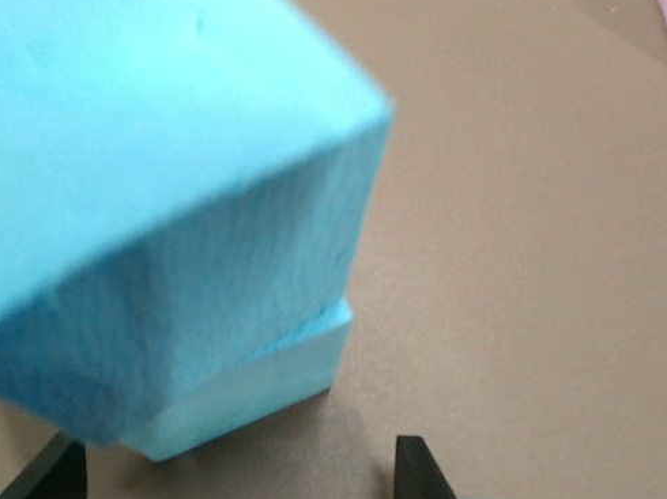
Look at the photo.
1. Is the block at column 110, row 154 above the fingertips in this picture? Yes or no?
Yes.
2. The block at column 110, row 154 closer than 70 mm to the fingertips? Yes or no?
No.
